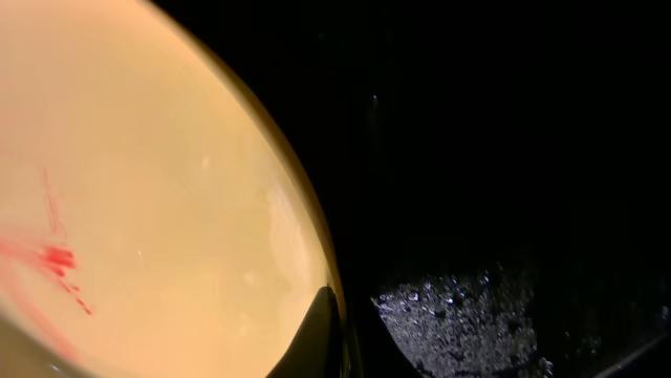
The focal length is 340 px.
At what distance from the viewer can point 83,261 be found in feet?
0.39

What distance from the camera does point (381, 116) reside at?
7.9cm

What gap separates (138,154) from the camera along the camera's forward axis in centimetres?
9.5

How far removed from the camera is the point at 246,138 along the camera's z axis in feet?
0.28

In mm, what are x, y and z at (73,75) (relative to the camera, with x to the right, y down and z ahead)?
(-71, -31, 92)

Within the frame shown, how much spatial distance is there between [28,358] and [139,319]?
7.3 centimetres

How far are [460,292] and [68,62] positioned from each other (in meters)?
0.12

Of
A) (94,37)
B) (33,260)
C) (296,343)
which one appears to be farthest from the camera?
(33,260)

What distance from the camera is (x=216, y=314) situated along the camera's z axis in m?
0.11

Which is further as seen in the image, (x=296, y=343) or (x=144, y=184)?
(x=144, y=184)

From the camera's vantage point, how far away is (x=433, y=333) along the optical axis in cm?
9.7

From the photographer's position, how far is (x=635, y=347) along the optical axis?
0.08m

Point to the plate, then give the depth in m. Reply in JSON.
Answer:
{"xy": [157, 189], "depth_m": 0.098}

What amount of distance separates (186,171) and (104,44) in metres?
0.04

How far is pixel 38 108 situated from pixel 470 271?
0.430ft

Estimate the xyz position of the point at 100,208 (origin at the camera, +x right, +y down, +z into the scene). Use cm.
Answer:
(-7.4, 0.7, 10.7)

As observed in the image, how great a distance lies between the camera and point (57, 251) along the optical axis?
0.396 feet
